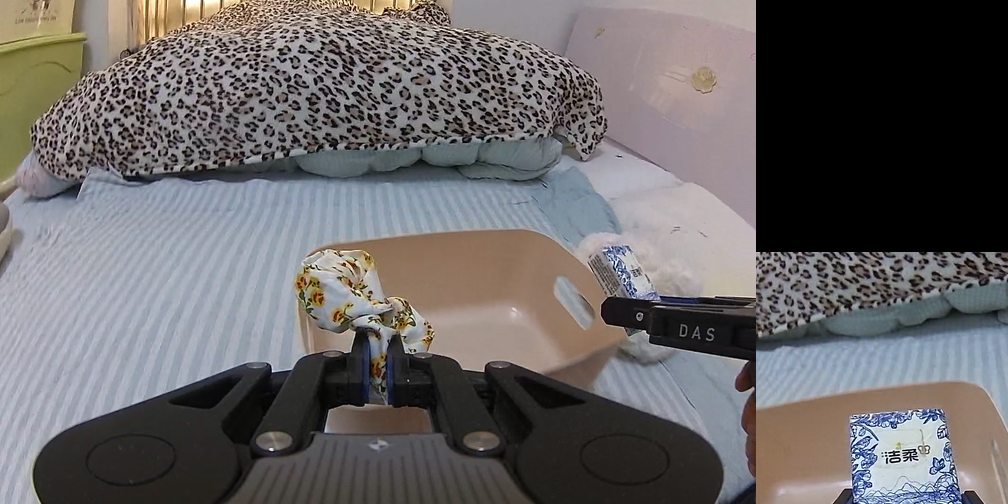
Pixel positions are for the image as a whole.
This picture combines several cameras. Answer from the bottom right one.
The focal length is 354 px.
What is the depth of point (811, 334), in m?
0.831
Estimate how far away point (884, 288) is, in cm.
70.8
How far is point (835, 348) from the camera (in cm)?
75.8
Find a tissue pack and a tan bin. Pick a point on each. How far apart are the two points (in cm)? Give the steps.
Tissue pack: pixel (905, 478), depth ≈ 13.5 cm
Tan bin: pixel (763, 452), depth ≈ 40.6 cm
Offset across the image ≈ 17.9 cm
Depth offset = 40.6 - 13.5 = 27.1 cm
Total distance = √(offset across the image² + depth offset²) = √(17.9² + 27.1²) = 32.5 cm
